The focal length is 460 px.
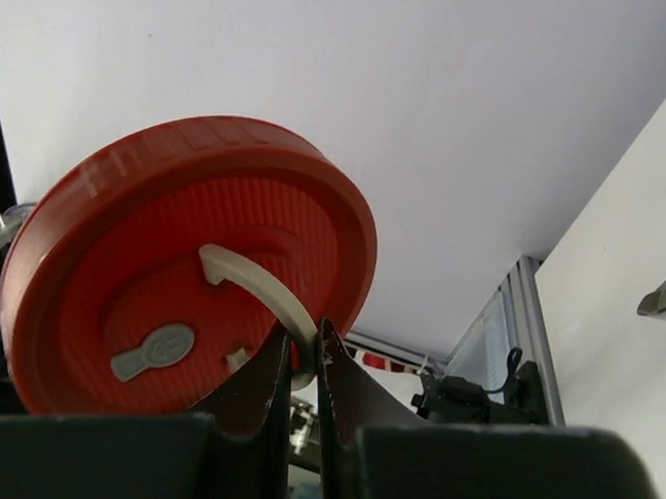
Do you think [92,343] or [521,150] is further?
[521,150]

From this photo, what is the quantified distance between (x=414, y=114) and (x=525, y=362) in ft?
1.185

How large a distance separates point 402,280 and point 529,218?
23.3 centimetres

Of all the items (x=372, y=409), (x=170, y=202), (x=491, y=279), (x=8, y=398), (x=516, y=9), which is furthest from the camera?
(x=491, y=279)

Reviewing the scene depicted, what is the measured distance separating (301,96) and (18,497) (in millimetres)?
669

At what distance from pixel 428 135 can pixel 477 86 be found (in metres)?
0.090

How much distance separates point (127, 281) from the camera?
12.0cm

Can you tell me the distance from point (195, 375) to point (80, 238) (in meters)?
0.069

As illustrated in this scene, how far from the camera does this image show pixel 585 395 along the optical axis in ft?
1.527

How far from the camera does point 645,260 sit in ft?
1.466

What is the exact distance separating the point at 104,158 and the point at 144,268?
31 mm

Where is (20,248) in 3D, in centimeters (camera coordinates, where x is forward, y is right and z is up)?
(10.4, -7.3, 0.0)

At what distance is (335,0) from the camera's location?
1.889 feet

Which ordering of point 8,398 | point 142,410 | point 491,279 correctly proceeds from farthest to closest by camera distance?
point 491,279, point 8,398, point 142,410

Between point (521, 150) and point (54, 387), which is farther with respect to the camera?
point (521, 150)

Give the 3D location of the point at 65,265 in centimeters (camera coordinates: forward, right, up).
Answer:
(10.1, -6.0, -0.4)

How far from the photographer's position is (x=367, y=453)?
0.107 feet

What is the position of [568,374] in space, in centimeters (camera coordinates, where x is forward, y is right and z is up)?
(50.7, 25.8, -13.8)

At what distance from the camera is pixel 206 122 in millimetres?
115

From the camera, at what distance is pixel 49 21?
2.167ft

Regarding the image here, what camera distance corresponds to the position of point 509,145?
2.100 feet

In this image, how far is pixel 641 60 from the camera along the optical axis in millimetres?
550

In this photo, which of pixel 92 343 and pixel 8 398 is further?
pixel 8 398
